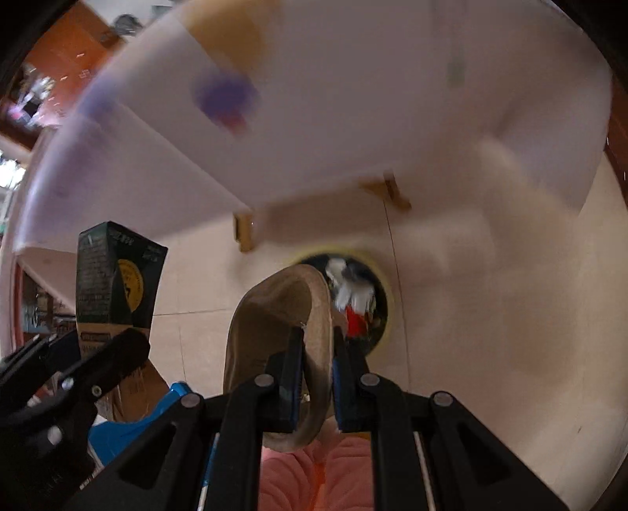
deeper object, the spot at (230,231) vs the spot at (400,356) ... The spot at (230,231).
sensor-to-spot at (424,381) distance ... 22.0 inches.
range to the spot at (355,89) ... 3.8 inches.
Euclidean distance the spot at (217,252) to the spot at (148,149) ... 28.3 inches.
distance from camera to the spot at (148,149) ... 4.1 inches.
